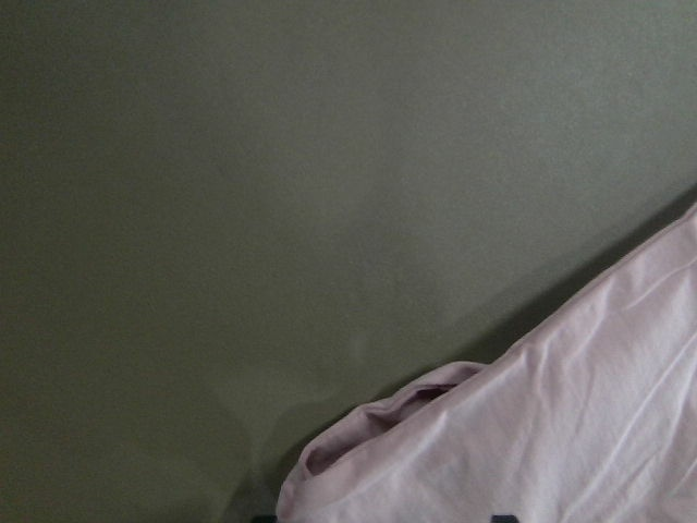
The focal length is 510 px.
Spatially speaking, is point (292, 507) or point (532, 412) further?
point (532, 412)

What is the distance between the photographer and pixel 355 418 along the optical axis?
0.173m

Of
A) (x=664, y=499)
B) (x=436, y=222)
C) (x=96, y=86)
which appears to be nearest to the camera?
(x=96, y=86)

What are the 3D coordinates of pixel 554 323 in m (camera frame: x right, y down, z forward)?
(0.076, 0.022, 0.188)

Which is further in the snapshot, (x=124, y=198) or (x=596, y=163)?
(x=596, y=163)

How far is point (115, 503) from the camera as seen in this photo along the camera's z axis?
0.529 ft

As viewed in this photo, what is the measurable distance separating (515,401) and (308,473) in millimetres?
77

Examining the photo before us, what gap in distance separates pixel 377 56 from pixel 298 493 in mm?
148

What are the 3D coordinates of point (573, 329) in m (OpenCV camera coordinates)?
(0.084, 0.024, 0.190)

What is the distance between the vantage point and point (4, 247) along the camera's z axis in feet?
0.499

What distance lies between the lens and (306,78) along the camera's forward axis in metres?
0.169

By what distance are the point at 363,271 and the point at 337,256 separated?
0.011 m

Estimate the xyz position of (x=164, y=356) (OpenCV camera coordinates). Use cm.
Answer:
(-5.9, 3.0, 16.3)

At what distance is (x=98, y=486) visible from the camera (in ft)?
0.525

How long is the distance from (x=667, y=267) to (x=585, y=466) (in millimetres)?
83

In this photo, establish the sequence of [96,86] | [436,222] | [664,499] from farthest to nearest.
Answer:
1. [664,499]
2. [436,222]
3. [96,86]

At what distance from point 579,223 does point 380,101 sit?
0.089 m

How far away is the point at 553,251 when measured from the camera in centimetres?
19.1

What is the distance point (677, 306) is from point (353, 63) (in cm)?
15.7

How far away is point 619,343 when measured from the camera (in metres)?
0.195

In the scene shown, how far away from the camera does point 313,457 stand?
17.1 cm

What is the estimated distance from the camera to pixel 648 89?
0.197 m

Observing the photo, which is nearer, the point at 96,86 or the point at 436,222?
the point at 96,86
